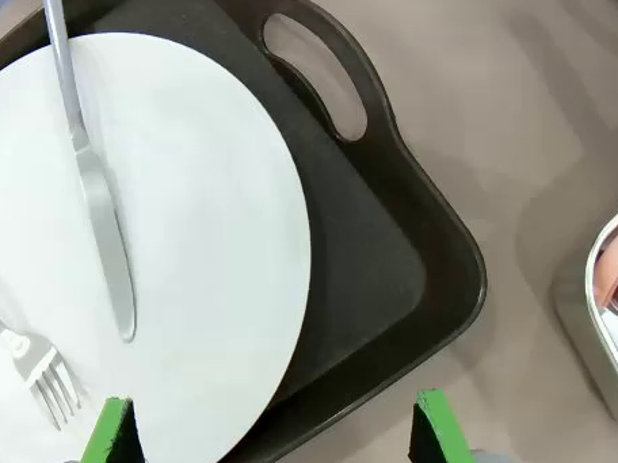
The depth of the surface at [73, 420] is 21.6 centimetres.
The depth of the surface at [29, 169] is 24.3 centimetres.
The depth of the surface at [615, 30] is 26.4 centimetres.
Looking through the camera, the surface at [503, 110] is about 25.4 centimetres away.
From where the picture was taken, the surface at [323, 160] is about 25.0 centimetres away.
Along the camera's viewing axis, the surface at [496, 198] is 24.6 centimetres out.
